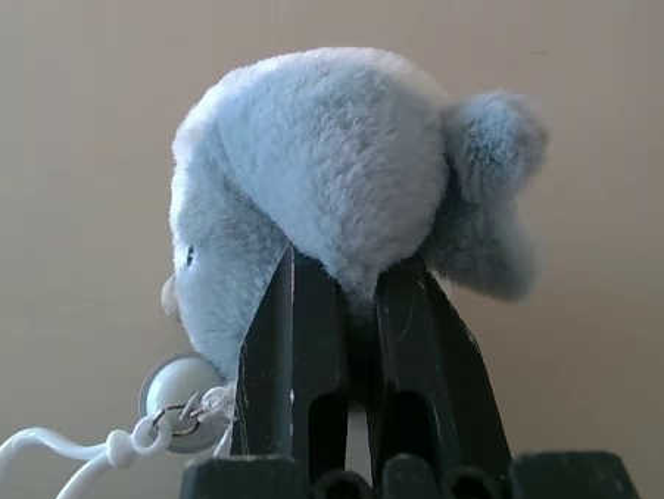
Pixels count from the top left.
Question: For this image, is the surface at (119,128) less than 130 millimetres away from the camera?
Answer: No

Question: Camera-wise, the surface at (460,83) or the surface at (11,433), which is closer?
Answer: The surface at (11,433) is nearer.

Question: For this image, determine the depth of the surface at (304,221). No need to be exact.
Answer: Around 98 millimetres.

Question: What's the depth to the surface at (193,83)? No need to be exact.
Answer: The surface at (193,83) sits about 217 millimetres away.

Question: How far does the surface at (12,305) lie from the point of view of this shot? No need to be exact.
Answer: Approximately 171 millimetres.

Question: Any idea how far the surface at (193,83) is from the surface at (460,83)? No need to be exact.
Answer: I get 99 millimetres.

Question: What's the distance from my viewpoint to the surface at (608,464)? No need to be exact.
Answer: The depth is 66 millimetres.

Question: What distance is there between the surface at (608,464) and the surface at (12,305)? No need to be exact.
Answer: 164 millimetres or so.

